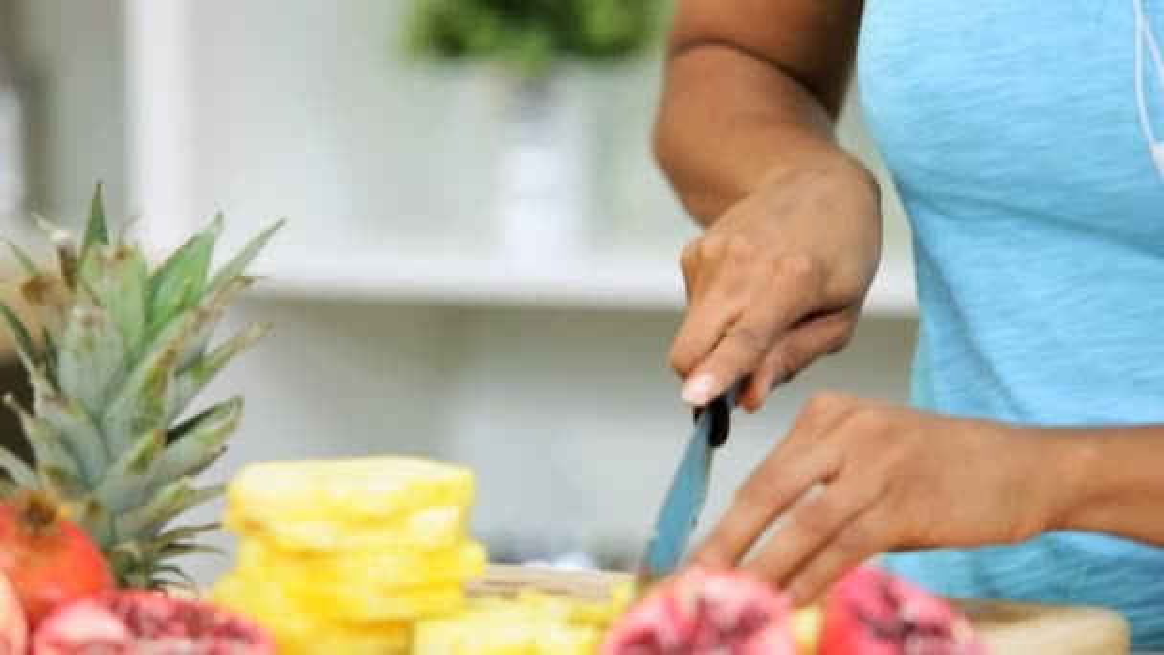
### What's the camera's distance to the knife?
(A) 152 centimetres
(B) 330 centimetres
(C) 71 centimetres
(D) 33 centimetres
A

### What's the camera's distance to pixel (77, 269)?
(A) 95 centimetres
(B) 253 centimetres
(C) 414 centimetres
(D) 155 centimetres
D

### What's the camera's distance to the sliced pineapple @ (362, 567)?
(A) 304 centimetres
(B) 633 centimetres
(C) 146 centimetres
C

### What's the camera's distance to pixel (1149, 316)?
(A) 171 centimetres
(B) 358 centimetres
A

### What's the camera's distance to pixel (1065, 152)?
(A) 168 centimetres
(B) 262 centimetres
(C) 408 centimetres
A

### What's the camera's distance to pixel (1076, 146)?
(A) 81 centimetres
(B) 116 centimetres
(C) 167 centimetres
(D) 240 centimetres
C

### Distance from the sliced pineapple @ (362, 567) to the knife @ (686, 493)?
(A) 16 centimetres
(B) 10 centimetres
A

